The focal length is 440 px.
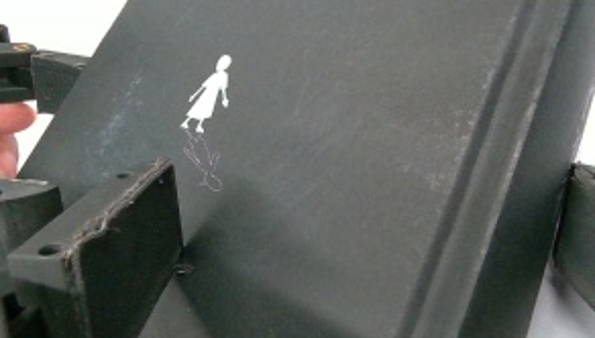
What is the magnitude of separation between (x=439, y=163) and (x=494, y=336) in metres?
0.031

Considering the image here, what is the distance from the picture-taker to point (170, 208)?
9.1 cm

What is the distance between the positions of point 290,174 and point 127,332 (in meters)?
0.040

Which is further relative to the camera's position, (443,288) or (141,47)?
(141,47)

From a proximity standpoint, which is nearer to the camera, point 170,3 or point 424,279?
point 424,279

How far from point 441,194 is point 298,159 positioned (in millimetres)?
30

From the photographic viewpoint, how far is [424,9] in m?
0.089

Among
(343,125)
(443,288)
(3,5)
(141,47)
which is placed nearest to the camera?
(443,288)

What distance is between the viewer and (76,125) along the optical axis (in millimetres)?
146

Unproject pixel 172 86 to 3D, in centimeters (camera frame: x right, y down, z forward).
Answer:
(-3.4, -2.3, 12.5)

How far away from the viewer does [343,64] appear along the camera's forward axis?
0.308 ft

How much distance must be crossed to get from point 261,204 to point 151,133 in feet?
0.148

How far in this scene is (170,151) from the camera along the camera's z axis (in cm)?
11.1

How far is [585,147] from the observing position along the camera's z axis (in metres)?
0.107

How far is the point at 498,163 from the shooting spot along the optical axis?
7.1 cm

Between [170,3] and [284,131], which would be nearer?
[284,131]

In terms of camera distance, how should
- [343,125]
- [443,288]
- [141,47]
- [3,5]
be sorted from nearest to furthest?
[443,288] < [343,125] < [141,47] < [3,5]

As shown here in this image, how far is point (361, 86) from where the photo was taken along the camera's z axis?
8.9 cm

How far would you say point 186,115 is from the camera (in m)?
0.114

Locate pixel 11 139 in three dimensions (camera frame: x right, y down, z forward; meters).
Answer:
(-0.113, -0.012, 0.183)

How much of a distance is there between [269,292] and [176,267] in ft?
0.077

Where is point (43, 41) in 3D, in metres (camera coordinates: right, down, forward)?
(-0.162, -0.082, 0.296)
